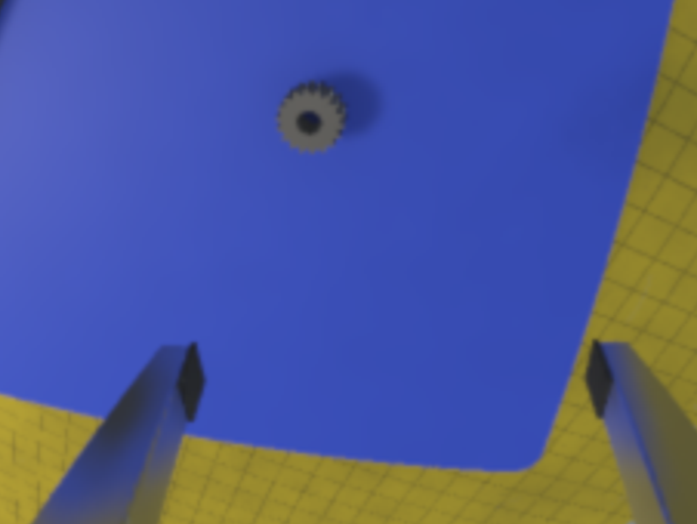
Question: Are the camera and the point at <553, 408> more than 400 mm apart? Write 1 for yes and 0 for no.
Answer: 0

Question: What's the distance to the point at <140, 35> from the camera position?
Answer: 222 mm.

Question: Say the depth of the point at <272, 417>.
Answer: 315 mm.

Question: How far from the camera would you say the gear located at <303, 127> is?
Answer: 227 mm.

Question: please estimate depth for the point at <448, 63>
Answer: 217 mm.

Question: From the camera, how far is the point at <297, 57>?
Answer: 221 mm.

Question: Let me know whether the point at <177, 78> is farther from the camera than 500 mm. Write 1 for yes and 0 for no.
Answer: 0

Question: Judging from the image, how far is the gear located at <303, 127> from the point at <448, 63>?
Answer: 55 mm.

